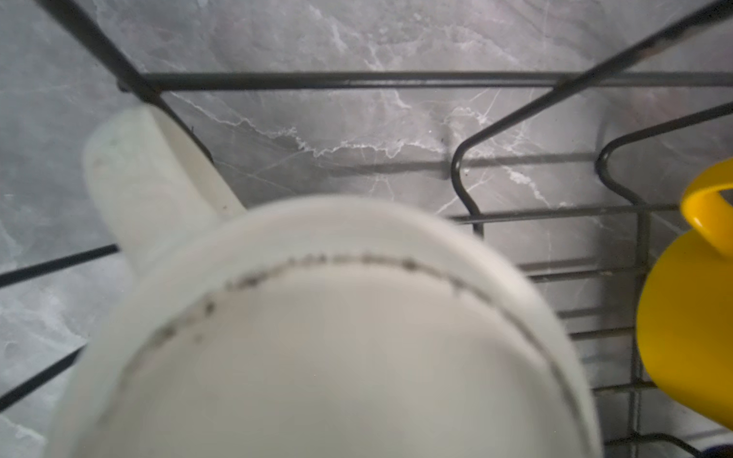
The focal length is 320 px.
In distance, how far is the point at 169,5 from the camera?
11.8 cm

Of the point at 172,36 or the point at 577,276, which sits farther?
the point at 577,276

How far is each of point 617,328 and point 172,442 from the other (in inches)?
8.80

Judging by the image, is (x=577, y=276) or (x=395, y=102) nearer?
(x=395, y=102)

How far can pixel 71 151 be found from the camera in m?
0.114

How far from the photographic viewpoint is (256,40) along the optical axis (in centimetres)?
12.9

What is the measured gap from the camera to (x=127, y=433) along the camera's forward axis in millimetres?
38

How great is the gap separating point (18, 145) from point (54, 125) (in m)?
0.016

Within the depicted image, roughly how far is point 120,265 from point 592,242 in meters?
0.228

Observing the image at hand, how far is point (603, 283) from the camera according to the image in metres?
0.192

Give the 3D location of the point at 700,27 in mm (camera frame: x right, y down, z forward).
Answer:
(61, -35, 68)

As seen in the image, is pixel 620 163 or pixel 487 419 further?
pixel 620 163

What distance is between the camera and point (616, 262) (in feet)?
0.633

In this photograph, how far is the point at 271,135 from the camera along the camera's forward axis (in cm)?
13.5

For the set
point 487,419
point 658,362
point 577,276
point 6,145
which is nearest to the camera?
point 487,419

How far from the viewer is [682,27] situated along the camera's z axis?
70 mm

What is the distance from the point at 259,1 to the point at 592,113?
169 mm

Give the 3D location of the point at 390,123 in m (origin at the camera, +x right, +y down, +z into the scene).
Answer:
(0.010, -0.045, 0.149)

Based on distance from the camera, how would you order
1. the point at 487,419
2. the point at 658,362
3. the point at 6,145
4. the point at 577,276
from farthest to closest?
the point at 577,276, the point at 658,362, the point at 6,145, the point at 487,419

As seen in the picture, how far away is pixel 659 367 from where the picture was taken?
15.6cm

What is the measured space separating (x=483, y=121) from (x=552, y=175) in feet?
0.150

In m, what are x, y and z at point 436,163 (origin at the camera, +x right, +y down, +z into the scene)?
(0.032, -0.029, 0.158)

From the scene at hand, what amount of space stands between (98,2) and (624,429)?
1.062ft
